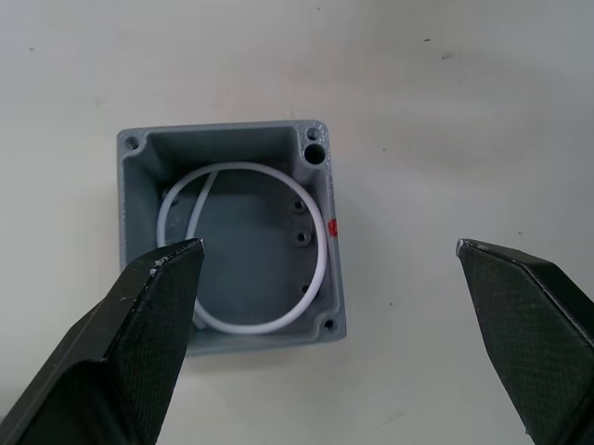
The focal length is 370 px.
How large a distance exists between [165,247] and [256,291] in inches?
2.87

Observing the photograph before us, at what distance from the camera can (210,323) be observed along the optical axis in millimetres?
143

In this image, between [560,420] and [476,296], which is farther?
[476,296]

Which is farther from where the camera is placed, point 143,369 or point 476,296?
point 476,296

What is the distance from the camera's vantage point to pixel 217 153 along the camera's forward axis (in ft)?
0.48

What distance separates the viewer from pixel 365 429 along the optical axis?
141 millimetres

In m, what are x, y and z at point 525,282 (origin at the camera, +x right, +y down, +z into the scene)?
(0.045, 0.012, 0.072)

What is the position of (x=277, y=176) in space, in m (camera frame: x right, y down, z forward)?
(-0.009, -0.019, 0.153)

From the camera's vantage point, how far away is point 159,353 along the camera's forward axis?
0.07 meters

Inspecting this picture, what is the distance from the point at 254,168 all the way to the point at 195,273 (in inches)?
2.84

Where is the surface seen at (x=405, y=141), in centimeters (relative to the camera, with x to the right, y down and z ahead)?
(5.1, -3.9, 17.6)

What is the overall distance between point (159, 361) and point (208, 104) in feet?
0.44

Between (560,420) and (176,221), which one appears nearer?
(560,420)

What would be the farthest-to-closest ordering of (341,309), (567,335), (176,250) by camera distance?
(341,309), (176,250), (567,335)

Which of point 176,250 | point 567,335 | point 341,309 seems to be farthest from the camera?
point 341,309

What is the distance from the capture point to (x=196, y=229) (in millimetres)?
158

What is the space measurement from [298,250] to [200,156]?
0.06m

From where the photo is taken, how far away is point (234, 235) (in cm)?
15.9

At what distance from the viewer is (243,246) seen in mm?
159

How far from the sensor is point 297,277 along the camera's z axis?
0.16 meters

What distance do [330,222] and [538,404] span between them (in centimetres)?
8.0

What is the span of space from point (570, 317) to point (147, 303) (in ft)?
0.24

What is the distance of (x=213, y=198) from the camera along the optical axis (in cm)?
16.1
